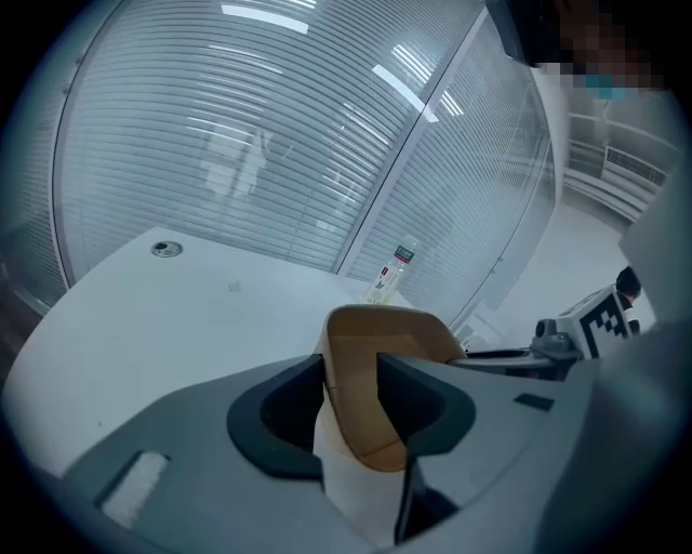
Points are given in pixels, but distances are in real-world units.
The vector from point column 277, row 238 to point column 268, row 207 has a length of 8.5cm.
The actual distance between point column 390, row 343 and point column 351, row 302 is close to 24.7cm.
distance from point column 473, row 146 to point column 380, row 193 is roughly 47.8cm
The distance from the camera to point column 473, row 146 is 43.0cm.
Point column 288, row 161 and point column 380, row 193 differ in depth, and the closer of them is point column 288, row 161.
